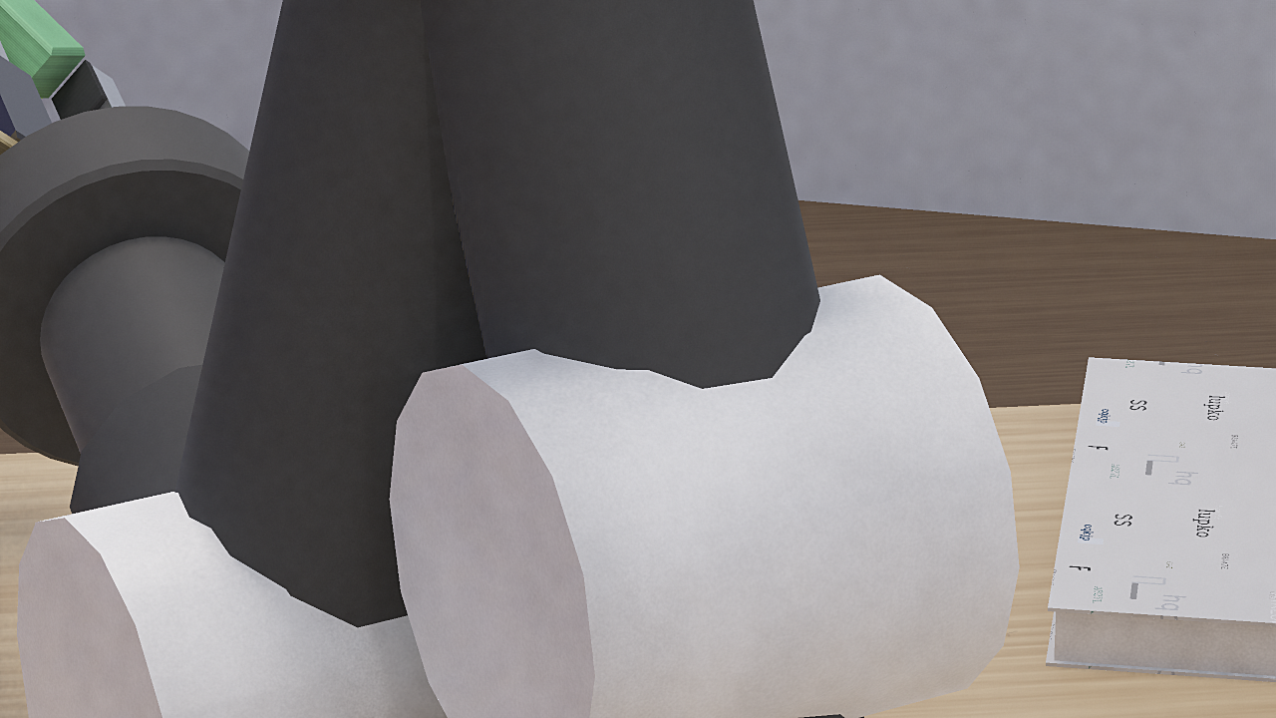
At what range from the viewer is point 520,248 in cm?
77.3

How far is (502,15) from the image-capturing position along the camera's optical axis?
0.77 metres

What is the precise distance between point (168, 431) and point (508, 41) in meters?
0.16

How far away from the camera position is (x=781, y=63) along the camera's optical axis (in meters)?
3.24

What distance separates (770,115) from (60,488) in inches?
17.10

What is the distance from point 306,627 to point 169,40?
8.434 feet

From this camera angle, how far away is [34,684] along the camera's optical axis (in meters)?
0.87

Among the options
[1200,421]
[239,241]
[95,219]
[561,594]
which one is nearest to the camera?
[561,594]

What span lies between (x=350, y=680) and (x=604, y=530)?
0.331 feet

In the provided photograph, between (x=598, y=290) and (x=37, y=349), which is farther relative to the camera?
(x=37, y=349)

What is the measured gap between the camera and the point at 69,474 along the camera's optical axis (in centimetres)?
118.2

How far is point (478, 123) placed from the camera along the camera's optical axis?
77.7 cm

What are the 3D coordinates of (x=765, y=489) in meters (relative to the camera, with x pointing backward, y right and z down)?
(-0.759, 0.023, 0.023)

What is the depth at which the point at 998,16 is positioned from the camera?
3.19 metres

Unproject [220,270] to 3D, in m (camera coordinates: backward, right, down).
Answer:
(-0.961, -0.095, -0.020)

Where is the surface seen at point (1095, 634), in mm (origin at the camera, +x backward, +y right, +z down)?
(-1067, 116, 70)

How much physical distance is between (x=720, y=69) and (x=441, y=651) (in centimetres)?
12.4

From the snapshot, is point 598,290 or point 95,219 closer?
point 598,290

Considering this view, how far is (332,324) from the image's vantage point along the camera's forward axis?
0.81 m

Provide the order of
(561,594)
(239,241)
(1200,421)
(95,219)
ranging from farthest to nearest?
(1200,421)
(95,219)
(239,241)
(561,594)

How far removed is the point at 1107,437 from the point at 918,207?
6.904 feet

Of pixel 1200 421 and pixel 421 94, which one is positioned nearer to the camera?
pixel 421 94

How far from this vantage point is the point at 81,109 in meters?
1.08
